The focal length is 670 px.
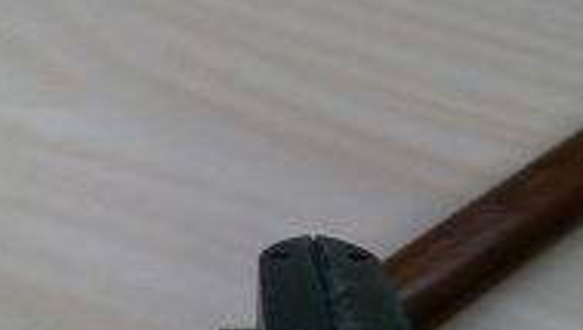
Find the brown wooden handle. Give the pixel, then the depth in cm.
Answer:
(581, 174), 15.1 cm

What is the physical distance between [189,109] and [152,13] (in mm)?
35

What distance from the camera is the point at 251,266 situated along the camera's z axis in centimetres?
15.0

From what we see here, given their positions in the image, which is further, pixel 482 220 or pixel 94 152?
pixel 94 152

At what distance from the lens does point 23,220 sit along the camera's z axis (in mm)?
156

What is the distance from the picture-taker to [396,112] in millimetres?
173

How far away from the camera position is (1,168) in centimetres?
16.3

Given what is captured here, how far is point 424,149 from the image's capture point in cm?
16.7

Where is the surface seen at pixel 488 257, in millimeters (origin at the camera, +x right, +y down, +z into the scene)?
(41, 20, 143)

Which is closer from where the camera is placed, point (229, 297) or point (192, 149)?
point (229, 297)

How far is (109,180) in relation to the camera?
0.162 meters

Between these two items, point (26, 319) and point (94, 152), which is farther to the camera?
point (94, 152)

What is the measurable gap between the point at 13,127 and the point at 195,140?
4.7 cm

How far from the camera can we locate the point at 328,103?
0.573 ft

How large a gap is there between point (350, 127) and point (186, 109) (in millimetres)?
42

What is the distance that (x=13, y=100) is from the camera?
0.572ft

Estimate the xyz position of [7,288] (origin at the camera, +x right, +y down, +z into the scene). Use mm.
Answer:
(-65, 28, 147)
